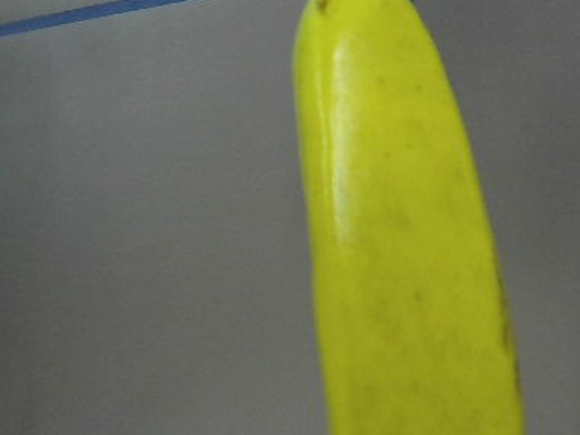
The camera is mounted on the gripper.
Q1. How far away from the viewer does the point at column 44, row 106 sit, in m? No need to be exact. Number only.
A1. 0.54

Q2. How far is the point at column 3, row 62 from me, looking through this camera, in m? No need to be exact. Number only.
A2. 0.57

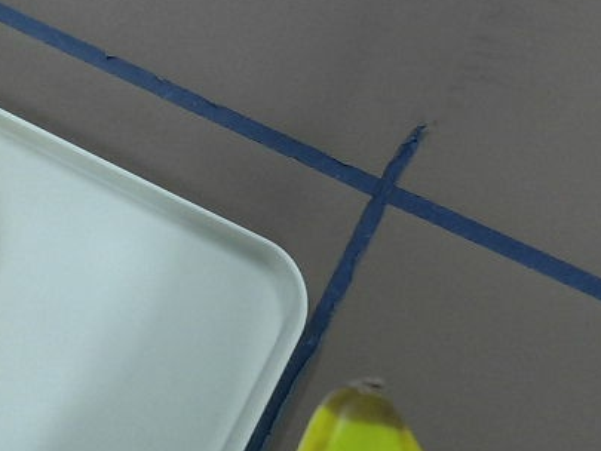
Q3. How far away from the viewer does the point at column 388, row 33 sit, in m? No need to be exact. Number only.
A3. 0.36

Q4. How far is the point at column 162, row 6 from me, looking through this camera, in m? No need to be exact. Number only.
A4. 0.38

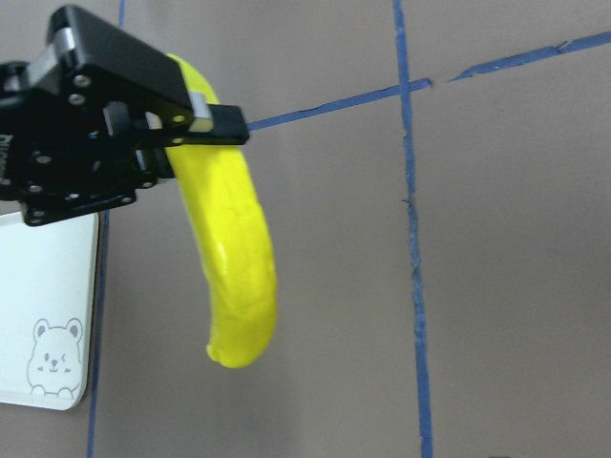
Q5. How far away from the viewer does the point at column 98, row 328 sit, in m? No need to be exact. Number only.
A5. 0.55

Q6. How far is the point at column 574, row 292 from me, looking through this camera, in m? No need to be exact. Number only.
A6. 0.33

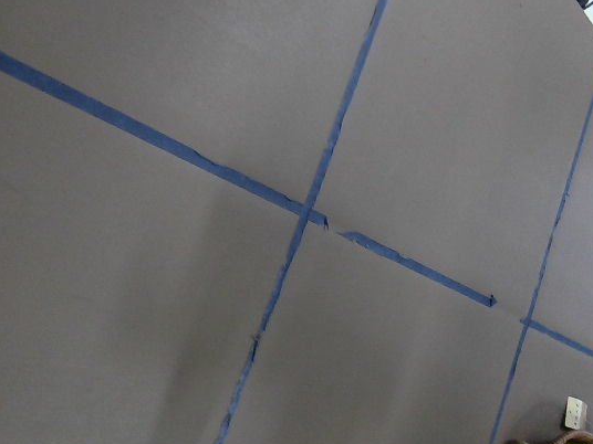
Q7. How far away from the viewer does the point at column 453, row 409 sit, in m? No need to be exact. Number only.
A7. 0.58

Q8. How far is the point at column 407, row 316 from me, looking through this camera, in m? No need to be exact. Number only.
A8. 0.52

